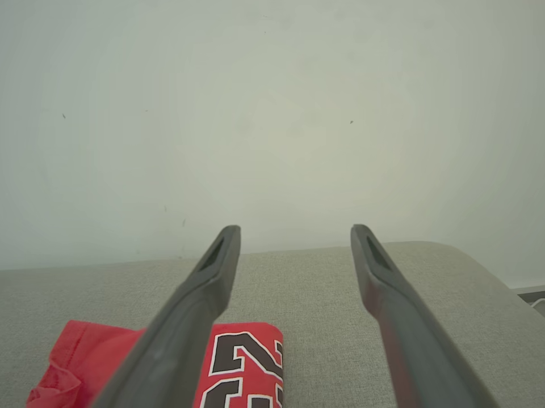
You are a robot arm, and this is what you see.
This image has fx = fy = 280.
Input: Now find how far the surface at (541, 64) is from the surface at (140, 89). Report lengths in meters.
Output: 0.790
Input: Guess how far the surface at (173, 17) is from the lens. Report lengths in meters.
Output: 0.493
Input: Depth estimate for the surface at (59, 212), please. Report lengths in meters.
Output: 0.630
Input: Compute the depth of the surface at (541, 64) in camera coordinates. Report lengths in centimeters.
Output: 48.6
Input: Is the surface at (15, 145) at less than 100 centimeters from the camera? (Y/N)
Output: Y.
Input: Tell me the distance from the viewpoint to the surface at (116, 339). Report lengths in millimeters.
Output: 273
